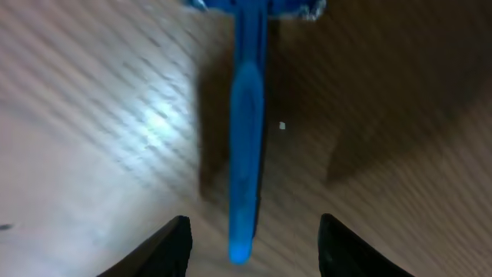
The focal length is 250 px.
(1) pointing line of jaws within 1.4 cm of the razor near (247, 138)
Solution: no
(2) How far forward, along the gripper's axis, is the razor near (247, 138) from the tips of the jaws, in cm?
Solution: around 1.1 cm
